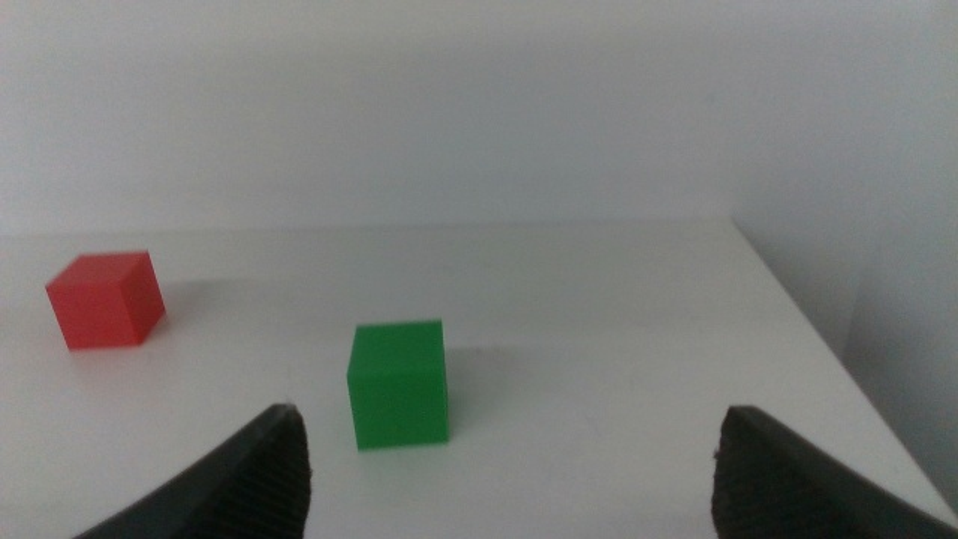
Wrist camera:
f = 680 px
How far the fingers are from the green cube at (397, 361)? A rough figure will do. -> 25 centimeters.
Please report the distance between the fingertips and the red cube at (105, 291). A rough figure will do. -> 43 centimeters.
